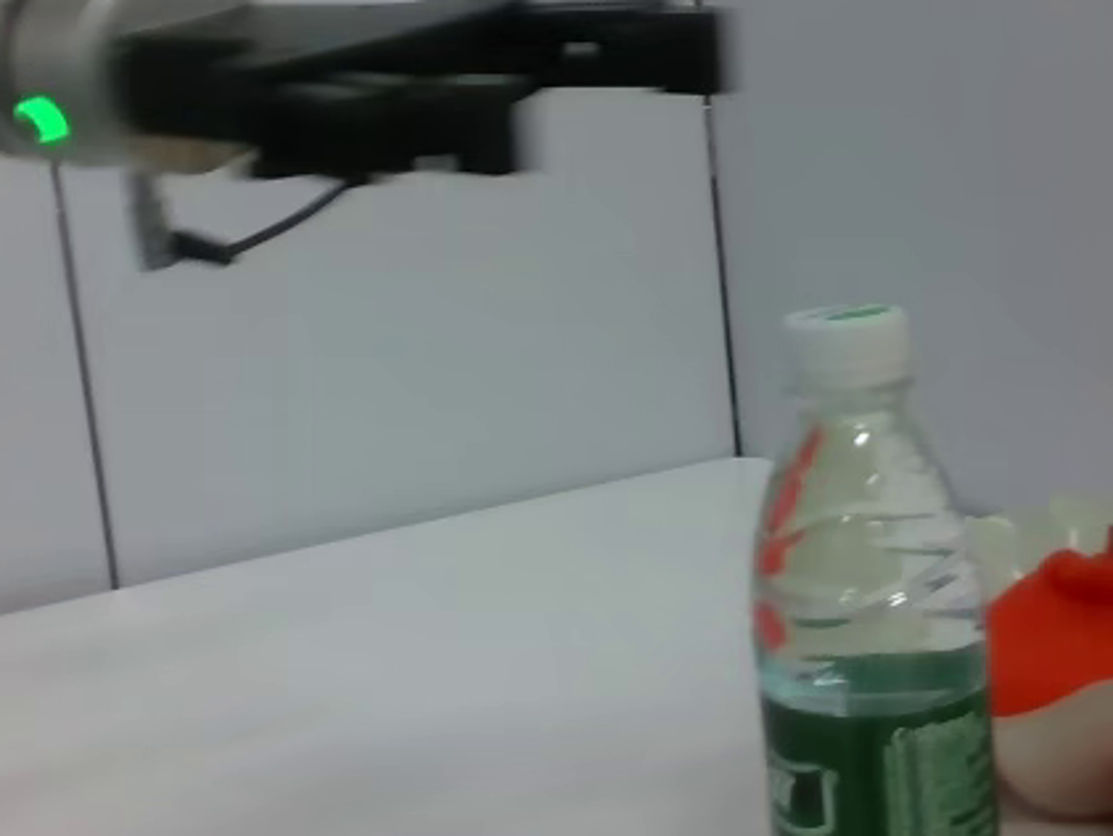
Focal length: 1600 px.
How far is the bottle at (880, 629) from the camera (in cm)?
41.0
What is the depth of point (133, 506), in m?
0.910
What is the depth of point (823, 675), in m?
0.409
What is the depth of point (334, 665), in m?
0.734
